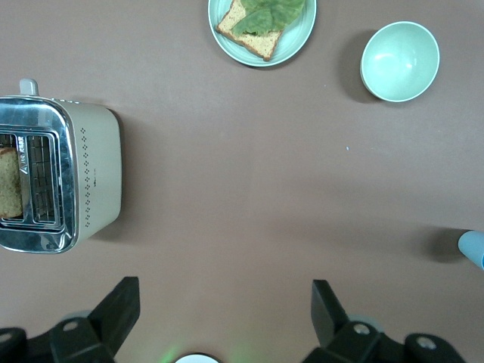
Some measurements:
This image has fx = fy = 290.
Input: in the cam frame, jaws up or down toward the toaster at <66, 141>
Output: up
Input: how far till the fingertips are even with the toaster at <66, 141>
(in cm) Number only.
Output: 28.3
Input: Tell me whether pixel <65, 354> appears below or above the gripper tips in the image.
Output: below
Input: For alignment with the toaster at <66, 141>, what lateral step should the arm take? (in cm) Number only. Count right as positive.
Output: -25.9
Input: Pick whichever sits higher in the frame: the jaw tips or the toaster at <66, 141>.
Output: the toaster at <66, 141>
